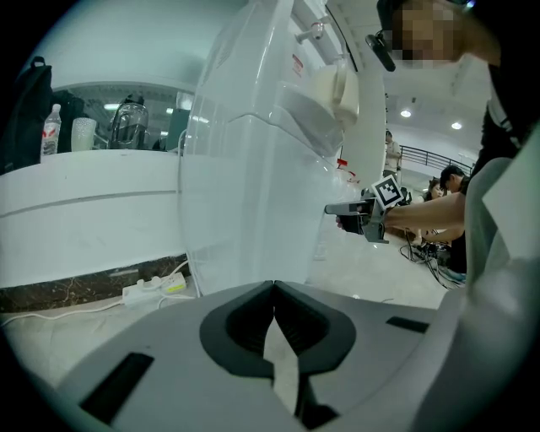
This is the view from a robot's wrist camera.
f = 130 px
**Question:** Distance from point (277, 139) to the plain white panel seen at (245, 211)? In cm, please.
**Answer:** About 8.6 cm

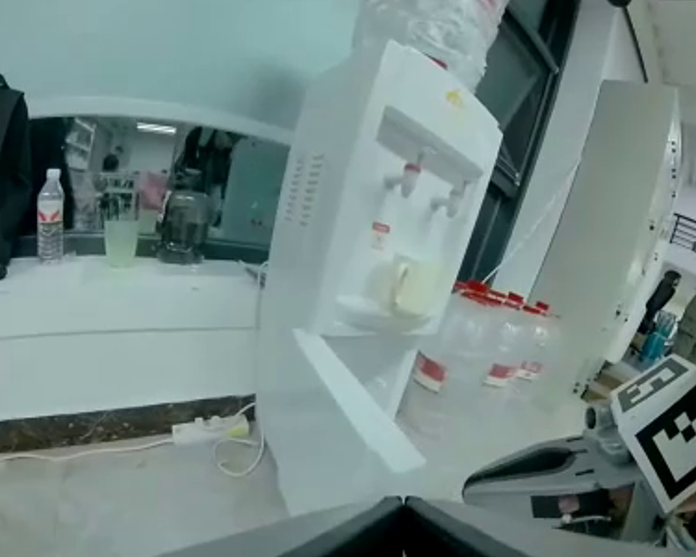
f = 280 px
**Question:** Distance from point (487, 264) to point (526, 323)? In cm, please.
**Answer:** About 69.6 cm

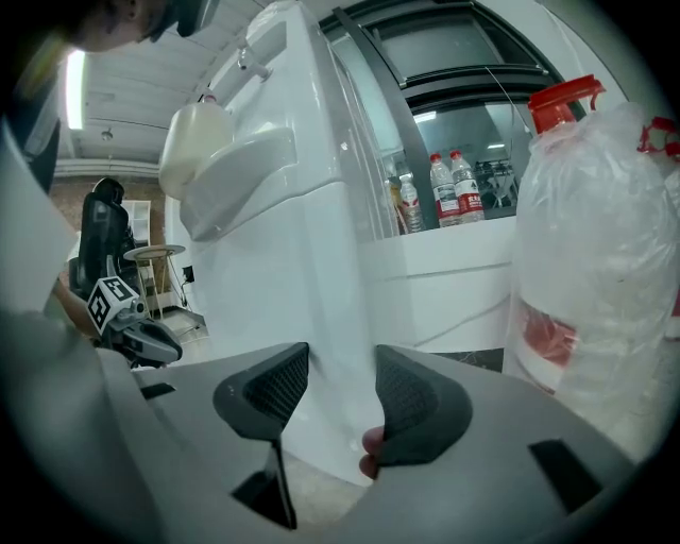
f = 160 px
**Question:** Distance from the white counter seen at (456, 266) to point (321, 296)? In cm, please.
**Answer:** About 31.7 cm

